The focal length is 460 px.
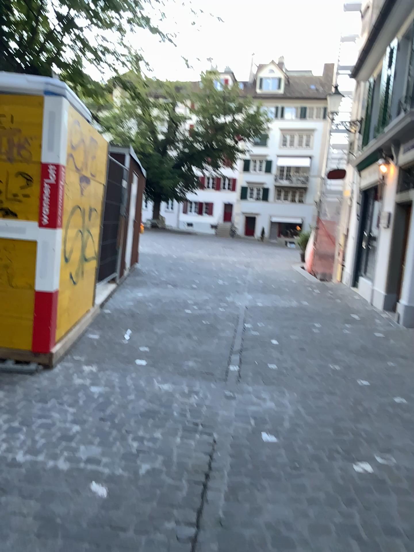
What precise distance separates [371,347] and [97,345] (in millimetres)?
2863

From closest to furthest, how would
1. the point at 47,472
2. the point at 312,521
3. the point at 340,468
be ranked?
the point at 312,521, the point at 47,472, the point at 340,468

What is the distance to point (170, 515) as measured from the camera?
205 cm

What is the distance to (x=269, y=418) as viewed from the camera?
3.04 meters

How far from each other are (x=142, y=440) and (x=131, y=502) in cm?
61

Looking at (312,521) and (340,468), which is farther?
(340,468)

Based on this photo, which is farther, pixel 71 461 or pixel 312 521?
pixel 71 461

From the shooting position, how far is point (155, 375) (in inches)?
159

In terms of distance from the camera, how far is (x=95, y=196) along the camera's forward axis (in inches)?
186

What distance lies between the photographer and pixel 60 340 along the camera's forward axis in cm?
414

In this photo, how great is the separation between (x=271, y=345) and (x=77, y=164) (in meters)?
2.70

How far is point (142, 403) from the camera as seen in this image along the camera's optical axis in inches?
129

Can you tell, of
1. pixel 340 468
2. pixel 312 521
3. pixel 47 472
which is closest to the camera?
pixel 312 521

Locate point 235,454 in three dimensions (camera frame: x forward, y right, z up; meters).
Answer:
(2.58, 0.16, -1.04)

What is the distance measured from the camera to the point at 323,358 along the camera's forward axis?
4.38 m

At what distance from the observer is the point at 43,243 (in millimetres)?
3654

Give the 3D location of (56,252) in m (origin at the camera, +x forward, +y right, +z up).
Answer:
(3.79, -1.24, 0.15)

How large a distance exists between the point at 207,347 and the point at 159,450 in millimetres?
2369

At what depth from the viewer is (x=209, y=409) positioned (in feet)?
10.4

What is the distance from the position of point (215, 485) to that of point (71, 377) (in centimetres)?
180

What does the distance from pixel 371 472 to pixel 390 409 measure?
0.87 m

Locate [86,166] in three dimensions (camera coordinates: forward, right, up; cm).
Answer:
(455, -119, 103)
